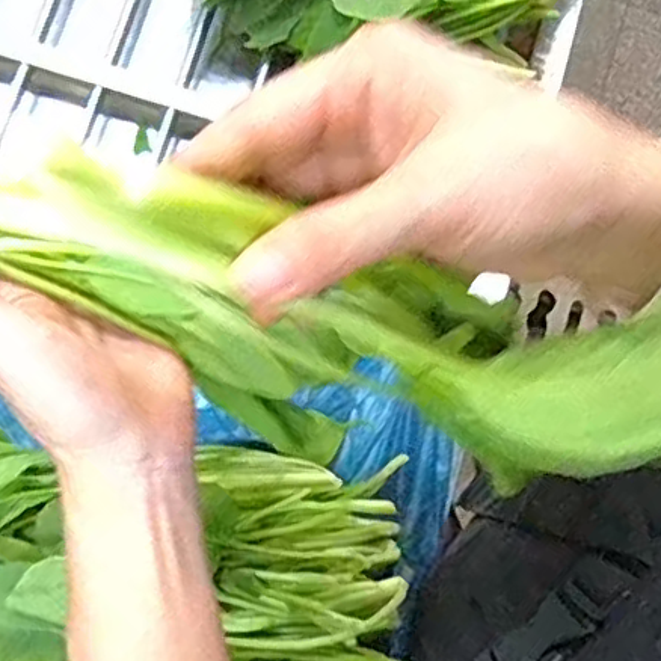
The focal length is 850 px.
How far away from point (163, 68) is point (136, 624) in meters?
0.546

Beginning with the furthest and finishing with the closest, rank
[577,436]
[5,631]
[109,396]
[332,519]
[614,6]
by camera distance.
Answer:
[614,6] > [332,519] > [5,631] > [109,396] > [577,436]

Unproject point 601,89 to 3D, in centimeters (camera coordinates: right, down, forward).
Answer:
(44.9, -39.9, 139.0)

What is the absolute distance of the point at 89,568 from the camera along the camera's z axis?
0.286 metres

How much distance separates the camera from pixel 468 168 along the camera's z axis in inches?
8.11

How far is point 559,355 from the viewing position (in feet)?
0.807

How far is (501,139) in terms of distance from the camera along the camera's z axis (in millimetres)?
205

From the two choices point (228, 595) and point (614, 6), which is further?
point (614, 6)

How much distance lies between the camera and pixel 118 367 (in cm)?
30.0

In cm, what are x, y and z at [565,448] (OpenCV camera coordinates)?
(6.2, 3.2, 22.5)

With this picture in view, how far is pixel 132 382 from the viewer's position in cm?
30.0

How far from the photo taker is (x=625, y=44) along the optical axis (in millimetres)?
1413

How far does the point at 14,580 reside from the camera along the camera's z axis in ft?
1.384

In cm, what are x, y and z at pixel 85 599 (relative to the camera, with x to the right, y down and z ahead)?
(-8.2, 9.0, 28.8)

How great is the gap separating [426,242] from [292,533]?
296 mm

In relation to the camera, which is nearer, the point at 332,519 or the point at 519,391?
the point at 519,391

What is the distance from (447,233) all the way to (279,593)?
28.6cm

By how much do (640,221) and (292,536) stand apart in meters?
0.304

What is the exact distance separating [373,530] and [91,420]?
0.242 m

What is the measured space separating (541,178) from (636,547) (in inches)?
8.07

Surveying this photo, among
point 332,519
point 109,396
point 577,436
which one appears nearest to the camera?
point 577,436

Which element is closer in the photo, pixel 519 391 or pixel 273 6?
pixel 519 391

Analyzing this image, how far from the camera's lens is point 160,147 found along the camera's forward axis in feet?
1.918
